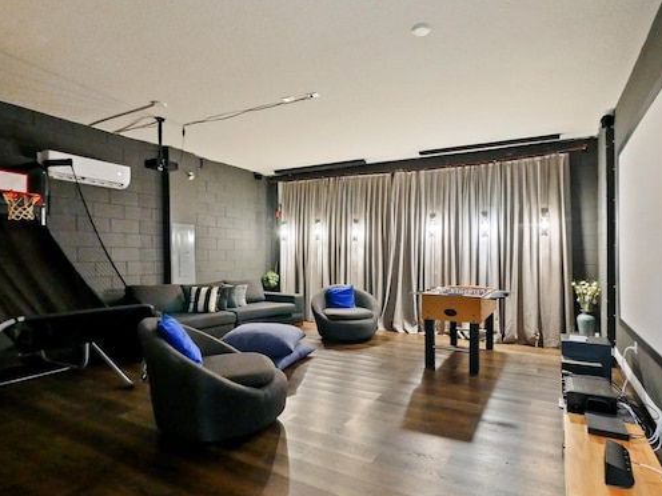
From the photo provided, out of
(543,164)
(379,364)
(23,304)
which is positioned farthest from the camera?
(543,164)

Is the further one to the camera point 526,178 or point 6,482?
point 526,178

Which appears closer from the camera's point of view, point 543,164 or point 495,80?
point 495,80

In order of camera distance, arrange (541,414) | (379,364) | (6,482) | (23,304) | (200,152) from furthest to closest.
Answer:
(200,152) > (379,364) > (23,304) > (541,414) > (6,482)

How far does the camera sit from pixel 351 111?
158 inches

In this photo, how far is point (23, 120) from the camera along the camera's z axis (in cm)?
426

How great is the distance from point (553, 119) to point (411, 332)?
348 centimetres

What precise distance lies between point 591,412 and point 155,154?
5.74 m

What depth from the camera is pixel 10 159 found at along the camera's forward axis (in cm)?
409

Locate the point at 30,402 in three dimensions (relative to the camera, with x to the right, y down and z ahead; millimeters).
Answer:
(-2482, 1296, 3195)

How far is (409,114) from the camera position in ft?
13.3

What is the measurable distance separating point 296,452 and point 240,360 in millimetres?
877

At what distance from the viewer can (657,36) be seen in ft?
7.50

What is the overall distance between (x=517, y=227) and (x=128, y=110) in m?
4.95

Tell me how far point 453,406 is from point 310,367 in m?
1.67

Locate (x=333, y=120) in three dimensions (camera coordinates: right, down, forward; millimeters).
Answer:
(48, -1439, 4315)

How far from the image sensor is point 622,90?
3.30 meters

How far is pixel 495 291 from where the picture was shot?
165 inches

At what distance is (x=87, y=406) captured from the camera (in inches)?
121

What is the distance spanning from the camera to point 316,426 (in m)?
2.58

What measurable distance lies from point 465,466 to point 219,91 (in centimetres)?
365

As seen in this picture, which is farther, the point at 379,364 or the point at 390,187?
the point at 390,187

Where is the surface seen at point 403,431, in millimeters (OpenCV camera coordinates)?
(511, 1274, 2427)
